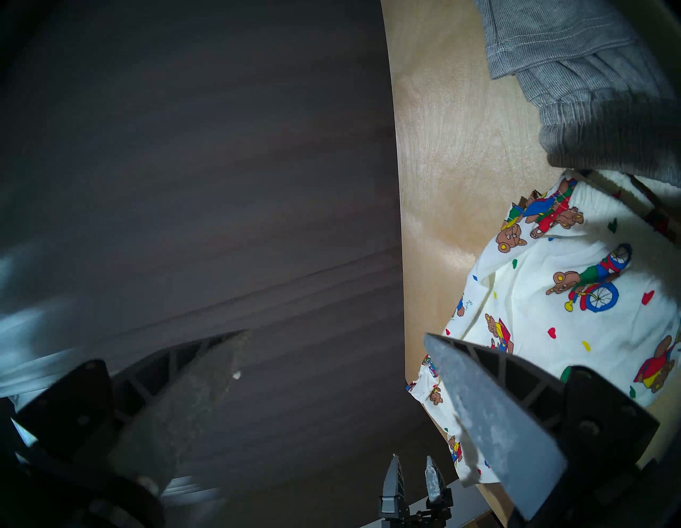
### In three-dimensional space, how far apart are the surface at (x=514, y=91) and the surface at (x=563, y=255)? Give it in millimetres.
130 millimetres

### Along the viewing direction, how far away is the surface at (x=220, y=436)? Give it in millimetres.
1255 millimetres

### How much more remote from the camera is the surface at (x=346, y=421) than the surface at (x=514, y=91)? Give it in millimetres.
1339 millimetres

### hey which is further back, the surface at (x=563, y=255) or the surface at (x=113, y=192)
The surface at (x=113, y=192)

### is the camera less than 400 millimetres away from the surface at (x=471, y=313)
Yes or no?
Yes

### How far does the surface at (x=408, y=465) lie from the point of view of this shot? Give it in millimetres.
1717 millimetres

